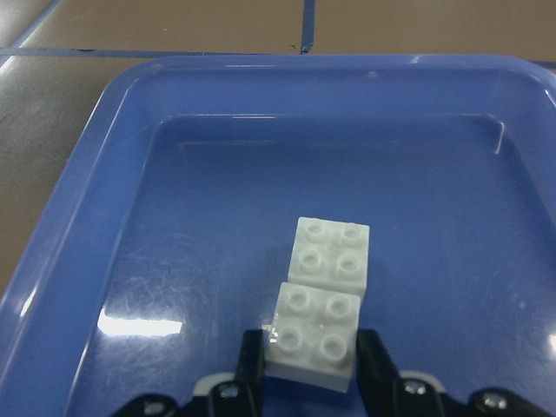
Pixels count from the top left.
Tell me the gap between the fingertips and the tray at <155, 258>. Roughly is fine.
approx. 3 inches

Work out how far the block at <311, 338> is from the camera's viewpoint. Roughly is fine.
approx. 6 inches

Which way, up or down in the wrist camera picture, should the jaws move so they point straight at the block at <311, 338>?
up

